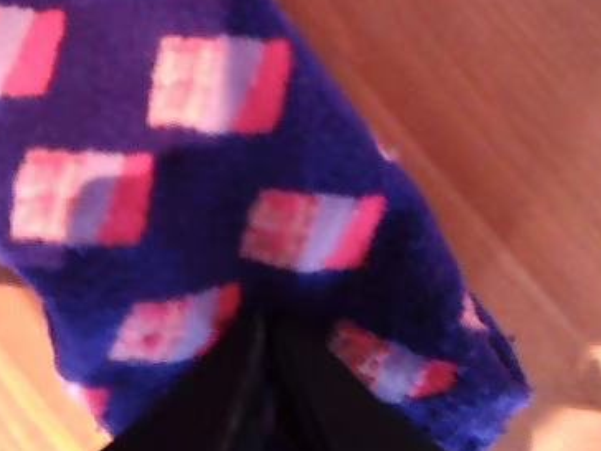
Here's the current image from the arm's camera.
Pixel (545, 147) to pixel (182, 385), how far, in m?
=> 0.077 m
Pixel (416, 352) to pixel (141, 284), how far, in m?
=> 0.046 m
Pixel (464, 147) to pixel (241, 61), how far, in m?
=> 0.045 m
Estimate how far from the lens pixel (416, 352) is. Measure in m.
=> 0.124 m
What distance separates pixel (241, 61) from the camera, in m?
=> 0.119 m
